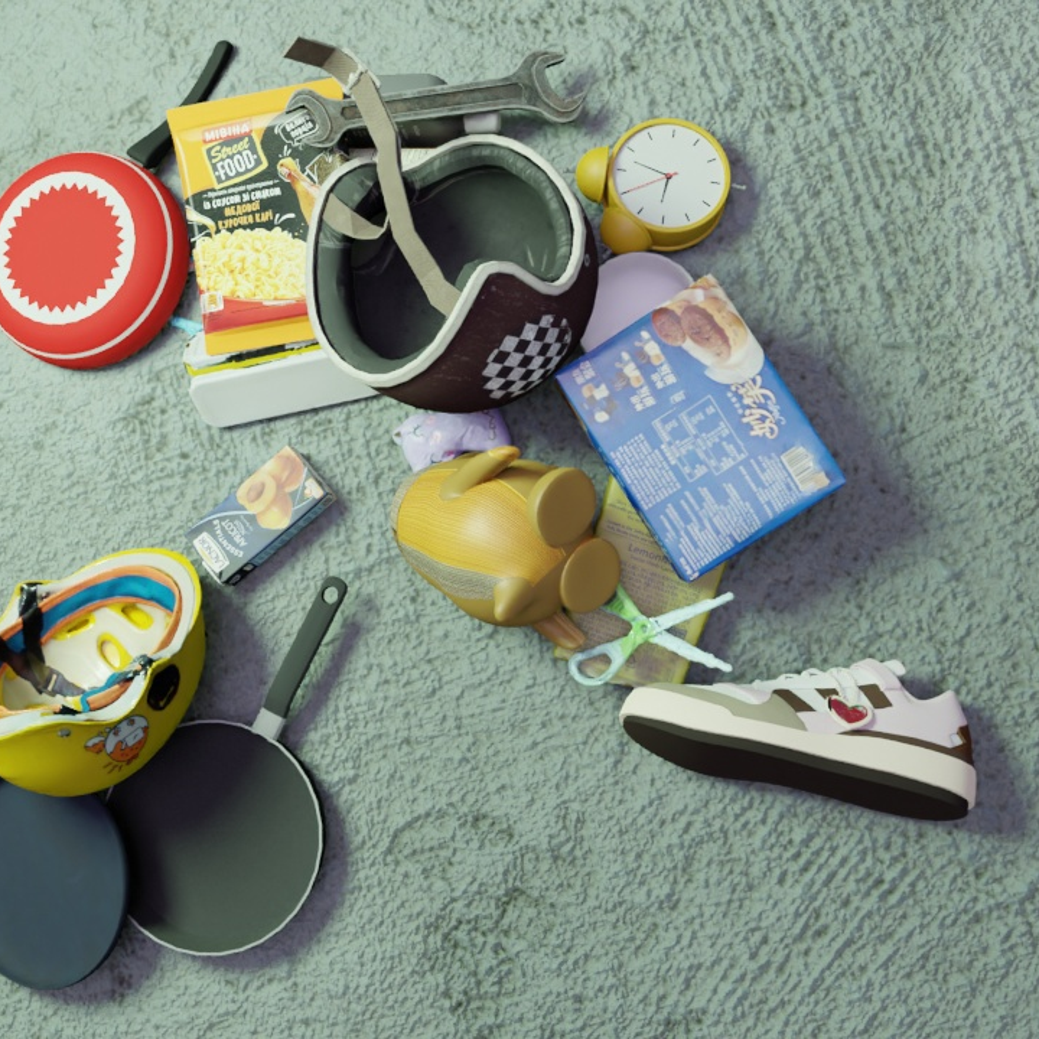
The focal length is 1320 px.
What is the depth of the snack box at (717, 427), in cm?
109.7
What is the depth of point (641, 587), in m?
1.14
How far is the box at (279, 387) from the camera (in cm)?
122.3
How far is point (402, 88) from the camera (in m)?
1.19
